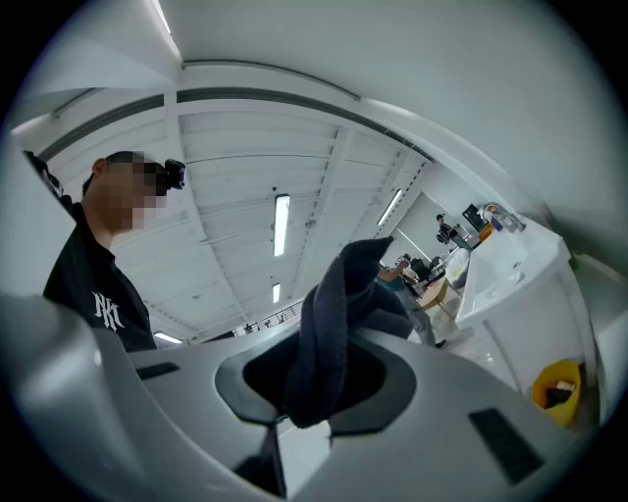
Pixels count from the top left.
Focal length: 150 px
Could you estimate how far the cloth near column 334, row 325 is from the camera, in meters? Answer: 0.074 m
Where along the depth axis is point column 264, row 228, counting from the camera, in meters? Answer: 2.553 m
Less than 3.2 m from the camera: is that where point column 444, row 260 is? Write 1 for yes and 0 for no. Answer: 0
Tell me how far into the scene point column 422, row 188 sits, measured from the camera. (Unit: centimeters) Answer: 426.4 cm
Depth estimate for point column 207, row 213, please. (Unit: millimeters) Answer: 1726 mm
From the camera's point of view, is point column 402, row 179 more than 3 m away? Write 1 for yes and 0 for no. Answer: 1
